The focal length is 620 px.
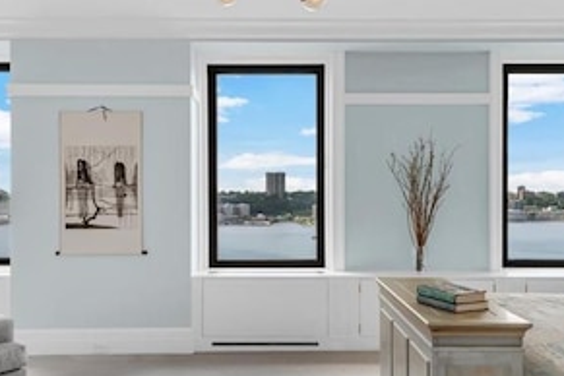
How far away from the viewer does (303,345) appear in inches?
204

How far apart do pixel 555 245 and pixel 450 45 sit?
2097 millimetres

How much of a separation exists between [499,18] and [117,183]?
333 cm

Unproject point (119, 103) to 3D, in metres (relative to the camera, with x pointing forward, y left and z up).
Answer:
(5.17, 1.35, 0.70)

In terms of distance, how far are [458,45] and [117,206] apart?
3142 millimetres

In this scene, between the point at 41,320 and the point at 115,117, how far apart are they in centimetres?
178

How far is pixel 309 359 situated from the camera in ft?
16.4

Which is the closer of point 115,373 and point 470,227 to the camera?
point 115,373

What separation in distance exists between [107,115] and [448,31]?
2866 mm

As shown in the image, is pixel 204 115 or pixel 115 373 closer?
pixel 115 373

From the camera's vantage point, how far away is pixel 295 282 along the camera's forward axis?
5163mm

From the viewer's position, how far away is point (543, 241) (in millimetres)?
5734

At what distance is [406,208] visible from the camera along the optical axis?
5.44 meters

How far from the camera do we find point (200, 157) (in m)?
5.62

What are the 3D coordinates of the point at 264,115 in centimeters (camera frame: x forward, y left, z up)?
(576, 16, 67)

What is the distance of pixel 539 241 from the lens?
573cm

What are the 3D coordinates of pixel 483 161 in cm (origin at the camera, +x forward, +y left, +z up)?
(549, -177, 23)

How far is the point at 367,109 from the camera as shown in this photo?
5464 millimetres

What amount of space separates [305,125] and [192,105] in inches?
43.5

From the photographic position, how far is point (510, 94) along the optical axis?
19.0ft
